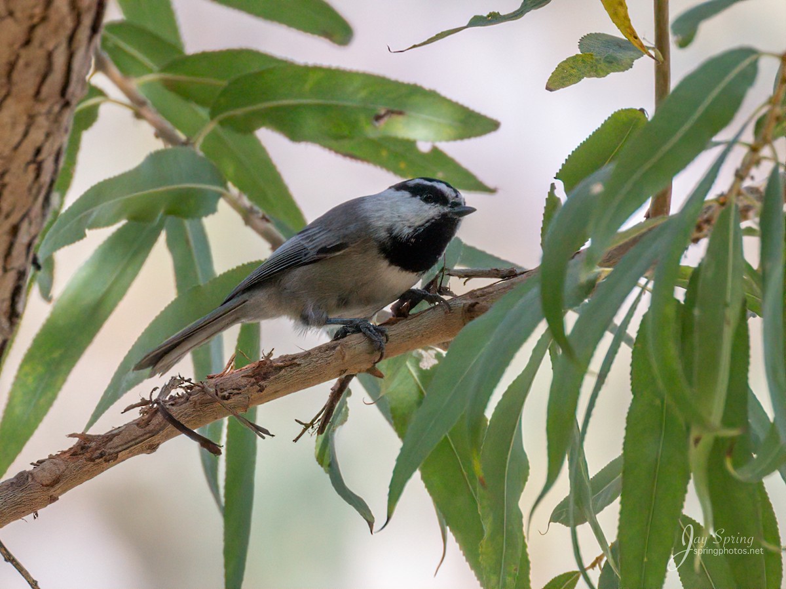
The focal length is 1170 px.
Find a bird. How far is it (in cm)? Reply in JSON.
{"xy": [338, 267], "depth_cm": 41.0}
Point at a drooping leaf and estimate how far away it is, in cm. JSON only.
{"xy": [209, 353], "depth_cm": 41.0}
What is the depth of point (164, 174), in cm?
39.3
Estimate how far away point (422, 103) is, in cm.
39.3
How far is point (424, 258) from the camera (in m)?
0.403
